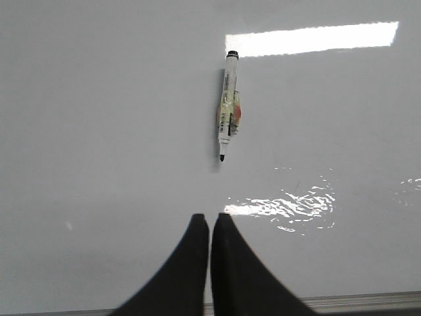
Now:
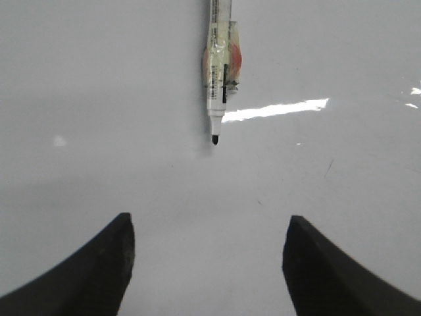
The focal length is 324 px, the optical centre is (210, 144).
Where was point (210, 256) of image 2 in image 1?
hidden
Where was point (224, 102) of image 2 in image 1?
[229, 135]
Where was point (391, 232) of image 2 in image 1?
[343, 236]
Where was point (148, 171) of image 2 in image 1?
[176, 179]
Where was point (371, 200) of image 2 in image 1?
[327, 211]
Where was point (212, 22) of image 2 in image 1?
[224, 90]
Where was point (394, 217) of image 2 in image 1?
[344, 225]
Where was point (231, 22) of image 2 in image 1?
[235, 91]
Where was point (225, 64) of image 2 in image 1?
[231, 113]
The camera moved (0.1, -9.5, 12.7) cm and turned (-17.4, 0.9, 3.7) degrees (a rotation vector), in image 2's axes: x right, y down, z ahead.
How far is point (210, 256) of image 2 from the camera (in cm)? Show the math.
In image 1: hidden, so can't triangulate
Depth ≈ 26.6 cm
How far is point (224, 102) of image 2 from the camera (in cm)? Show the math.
In image 1: (229, 135)
Lens distortion: small
Without the rotation = (229, 135) rotated by (17.4, -0.9, -3.7) degrees = (221, 31)
Shift in y = 31 - 102 = -71 px
Pixels from centre = 31 - 144 = -113 px
Depth = (focal length · move down - pixels from centre · move ahead) / shift = (324 · (-9.5) - (-113) · 12.7) / (-71) = (-3078 - (-1435.1)) / (-71) = -1642.9 / (-71) = 23.1 cm
